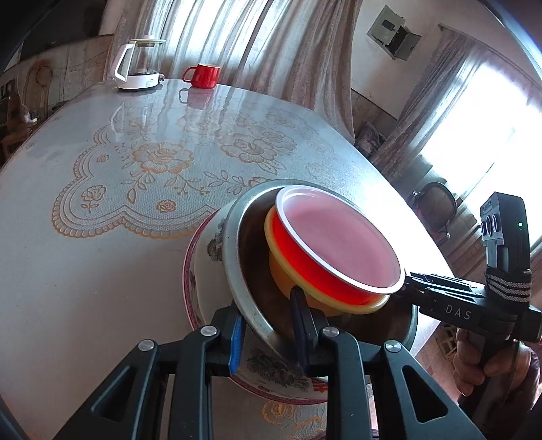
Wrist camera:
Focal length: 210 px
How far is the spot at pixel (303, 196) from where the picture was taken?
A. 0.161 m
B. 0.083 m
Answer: A.
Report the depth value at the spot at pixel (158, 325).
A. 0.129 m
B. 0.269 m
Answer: A.
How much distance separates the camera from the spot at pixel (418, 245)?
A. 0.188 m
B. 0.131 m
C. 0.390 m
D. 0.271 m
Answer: C.
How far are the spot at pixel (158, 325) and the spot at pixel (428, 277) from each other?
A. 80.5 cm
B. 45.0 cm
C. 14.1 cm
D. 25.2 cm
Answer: D.
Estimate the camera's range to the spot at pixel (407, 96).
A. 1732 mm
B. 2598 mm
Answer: A.
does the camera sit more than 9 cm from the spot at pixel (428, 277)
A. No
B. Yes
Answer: B.
